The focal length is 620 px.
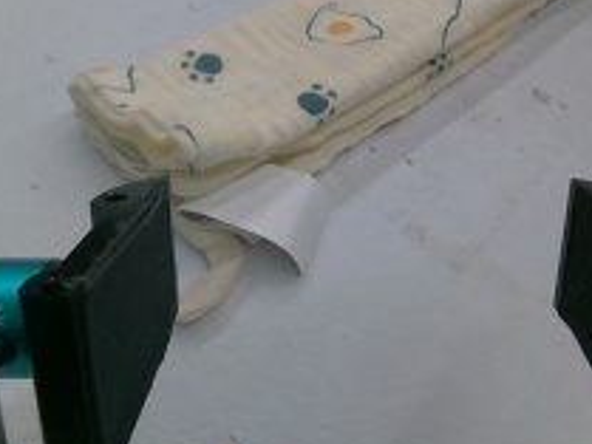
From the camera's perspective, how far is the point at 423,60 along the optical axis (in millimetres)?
229

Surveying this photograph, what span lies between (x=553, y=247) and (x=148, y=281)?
16.2 cm

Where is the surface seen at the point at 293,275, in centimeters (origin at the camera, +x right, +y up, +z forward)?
(-0.1, -1.7, 19.3)

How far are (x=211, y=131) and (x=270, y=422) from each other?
0.083 m

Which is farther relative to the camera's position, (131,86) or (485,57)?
(485,57)

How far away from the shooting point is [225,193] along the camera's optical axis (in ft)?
0.628

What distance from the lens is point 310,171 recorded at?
21.3 centimetres

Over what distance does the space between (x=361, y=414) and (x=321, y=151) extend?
0.091 metres

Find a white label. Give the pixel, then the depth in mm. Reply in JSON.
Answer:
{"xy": [273, 216], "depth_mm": 189}

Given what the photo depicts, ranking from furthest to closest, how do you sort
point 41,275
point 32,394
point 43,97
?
point 43,97 > point 32,394 > point 41,275

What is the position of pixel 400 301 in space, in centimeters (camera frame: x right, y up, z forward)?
(3.2, -2.4, 19.1)

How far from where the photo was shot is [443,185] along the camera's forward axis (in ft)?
0.725

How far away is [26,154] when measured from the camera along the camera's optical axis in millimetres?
213

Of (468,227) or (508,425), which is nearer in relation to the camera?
(508,425)

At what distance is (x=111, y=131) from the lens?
0.652 ft

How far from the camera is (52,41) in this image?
0.821 ft

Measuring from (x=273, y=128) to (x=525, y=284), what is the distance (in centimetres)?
9.5

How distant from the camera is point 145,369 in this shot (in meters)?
0.088
